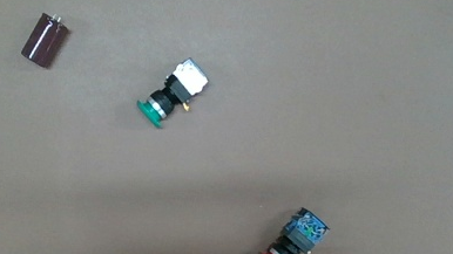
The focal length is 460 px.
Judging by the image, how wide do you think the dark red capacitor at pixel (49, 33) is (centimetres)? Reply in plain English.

A grasp on the dark red capacitor at pixel (49, 33) requires a jaw opening of about 3 centimetres.

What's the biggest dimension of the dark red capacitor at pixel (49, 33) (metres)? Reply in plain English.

At full length, the dark red capacitor at pixel (49, 33) measures close to 0.05 metres.

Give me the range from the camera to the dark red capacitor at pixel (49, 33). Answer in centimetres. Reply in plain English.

Along the camera's viewing axis, the dark red capacitor at pixel (49, 33) is 49 centimetres out.

